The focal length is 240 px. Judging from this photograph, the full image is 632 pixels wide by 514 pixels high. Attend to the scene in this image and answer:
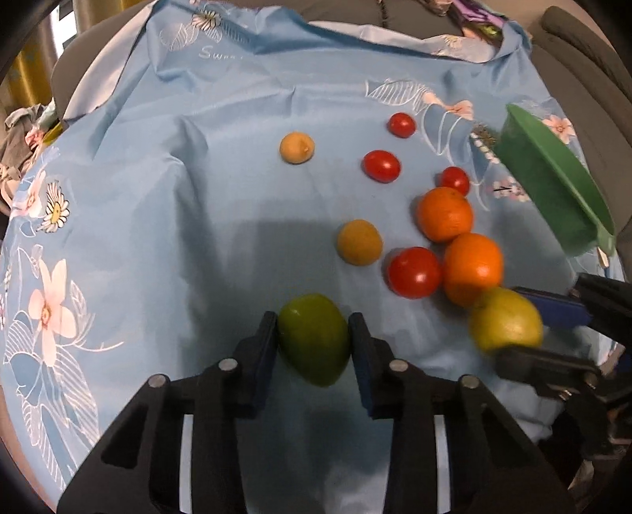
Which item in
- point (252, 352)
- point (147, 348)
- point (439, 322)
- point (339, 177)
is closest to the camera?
point (252, 352)

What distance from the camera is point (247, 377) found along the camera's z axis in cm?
7.2

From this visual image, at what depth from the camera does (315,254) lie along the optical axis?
0.149 metres

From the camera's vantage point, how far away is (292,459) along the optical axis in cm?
8.8

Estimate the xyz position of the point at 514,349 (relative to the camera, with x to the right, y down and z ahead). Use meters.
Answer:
(0.077, 0.036, 0.067)

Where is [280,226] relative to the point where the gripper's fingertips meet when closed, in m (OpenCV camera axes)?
(-0.023, -0.055, 0.025)

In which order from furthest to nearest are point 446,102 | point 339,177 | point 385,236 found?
1. point 446,102
2. point 339,177
3. point 385,236

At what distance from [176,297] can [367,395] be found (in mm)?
92

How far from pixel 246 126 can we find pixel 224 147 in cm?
3.0

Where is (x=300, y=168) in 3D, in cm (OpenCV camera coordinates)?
(-1.3, -7.1, 18.1)

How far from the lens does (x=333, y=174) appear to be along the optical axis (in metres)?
0.182

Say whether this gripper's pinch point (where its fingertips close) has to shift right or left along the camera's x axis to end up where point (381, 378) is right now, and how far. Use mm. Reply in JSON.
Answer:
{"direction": "right", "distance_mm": 22}

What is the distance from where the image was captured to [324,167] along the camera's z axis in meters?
0.184

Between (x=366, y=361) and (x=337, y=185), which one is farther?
(x=337, y=185)

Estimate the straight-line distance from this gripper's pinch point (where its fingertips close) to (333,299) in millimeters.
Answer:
16

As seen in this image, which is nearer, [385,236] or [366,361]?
[366,361]

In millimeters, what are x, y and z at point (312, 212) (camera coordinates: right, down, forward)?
(-3, -32, 163)

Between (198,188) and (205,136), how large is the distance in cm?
6.7

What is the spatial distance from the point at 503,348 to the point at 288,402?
10.3 centimetres

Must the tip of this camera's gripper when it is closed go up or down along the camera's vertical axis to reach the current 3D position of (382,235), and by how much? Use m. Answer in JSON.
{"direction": "up", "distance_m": 0.051}

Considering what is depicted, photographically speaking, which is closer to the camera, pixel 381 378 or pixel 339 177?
pixel 381 378

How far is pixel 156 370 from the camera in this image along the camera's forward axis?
10.3 cm

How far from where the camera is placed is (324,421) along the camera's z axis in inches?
3.99

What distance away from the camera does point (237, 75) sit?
0.668ft

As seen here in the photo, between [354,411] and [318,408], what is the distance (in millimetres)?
19

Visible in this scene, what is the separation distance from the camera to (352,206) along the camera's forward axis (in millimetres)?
169

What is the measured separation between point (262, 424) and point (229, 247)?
0.104 metres
